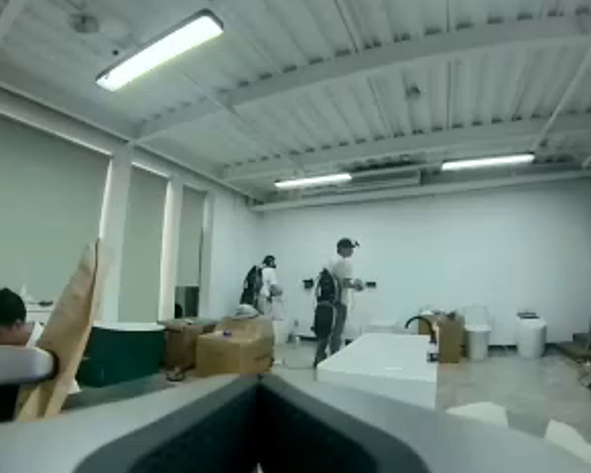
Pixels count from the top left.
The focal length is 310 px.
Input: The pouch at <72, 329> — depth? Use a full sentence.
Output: Judging by eye, the pouch at <72, 329> is 0.21 m from the camera.
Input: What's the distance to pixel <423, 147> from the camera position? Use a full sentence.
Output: The camera is separated from pixel <423, 147> by 3.80 m.
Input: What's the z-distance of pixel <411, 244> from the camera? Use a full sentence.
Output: The picture puts pixel <411, 244> at a depth of 5.25 m.
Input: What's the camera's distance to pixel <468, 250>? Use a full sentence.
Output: From the lens, pixel <468, 250> is about 4.86 m away.
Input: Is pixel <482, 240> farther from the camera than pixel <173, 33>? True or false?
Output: True.
